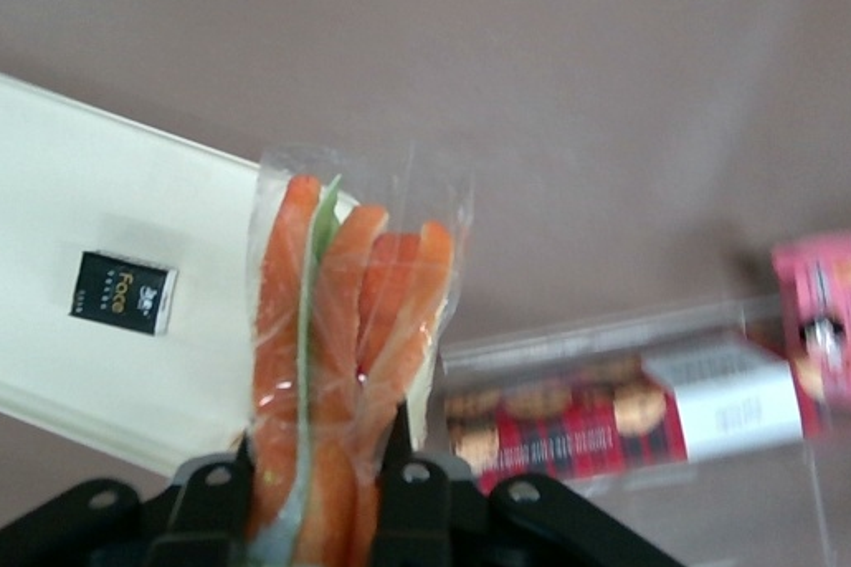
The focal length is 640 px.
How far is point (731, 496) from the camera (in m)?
0.507
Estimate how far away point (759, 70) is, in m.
0.510
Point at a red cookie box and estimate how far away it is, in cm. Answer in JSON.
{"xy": [617, 407], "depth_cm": 40.9}
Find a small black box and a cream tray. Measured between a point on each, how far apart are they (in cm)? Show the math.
Small black box: at (123, 293), depth ≈ 50.6 cm
Cream tray: at (9, 233), depth ≈ 54.0 cm
Offset across the image ≈ 12.1 cm
Depth offset = 54.0 - 50.6 = 3.4 cm
Distance = sqrt(offset across the image^2 + depth offset^2) = sqrt(12.1^2 + 3.4^2) = 12.6 cm
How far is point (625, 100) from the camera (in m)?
0.516
